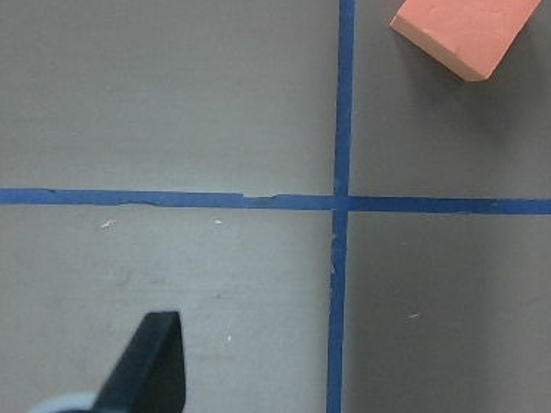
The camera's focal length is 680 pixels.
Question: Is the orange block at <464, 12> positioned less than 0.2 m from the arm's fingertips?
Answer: No

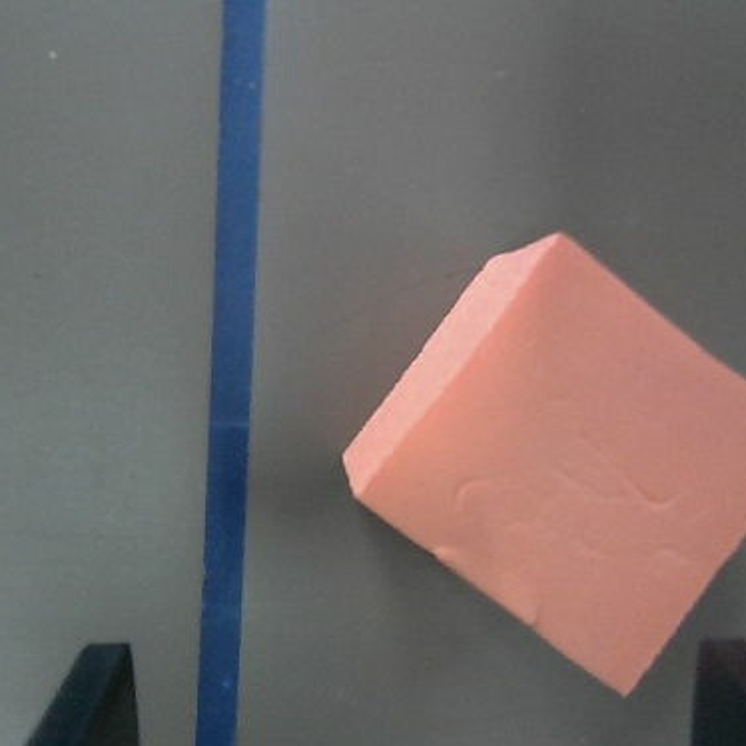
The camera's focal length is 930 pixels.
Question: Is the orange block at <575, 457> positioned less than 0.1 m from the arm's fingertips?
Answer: Yes

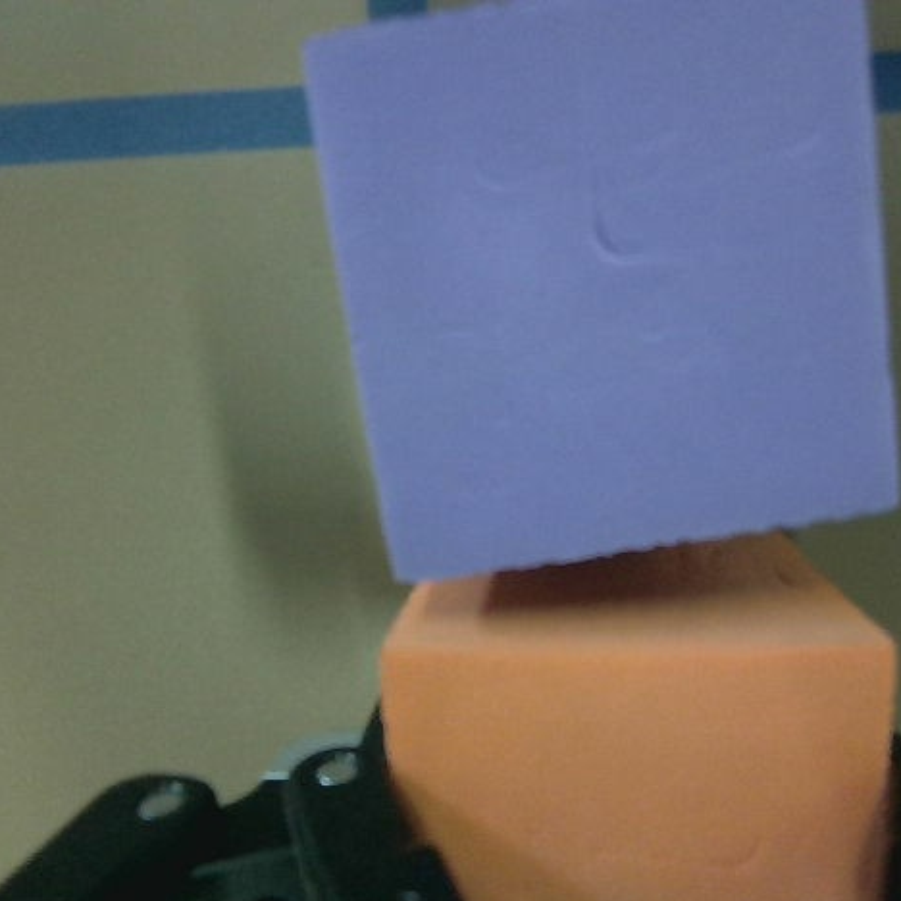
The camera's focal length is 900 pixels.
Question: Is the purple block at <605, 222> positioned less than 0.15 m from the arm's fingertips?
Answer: Yes

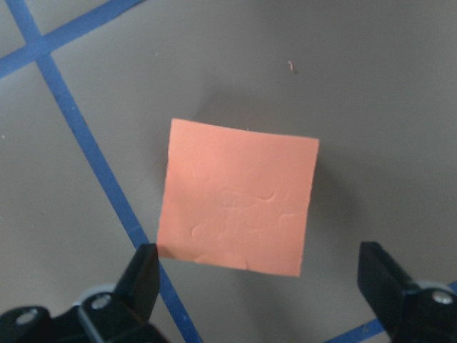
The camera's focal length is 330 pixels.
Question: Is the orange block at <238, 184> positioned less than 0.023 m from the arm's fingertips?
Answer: No

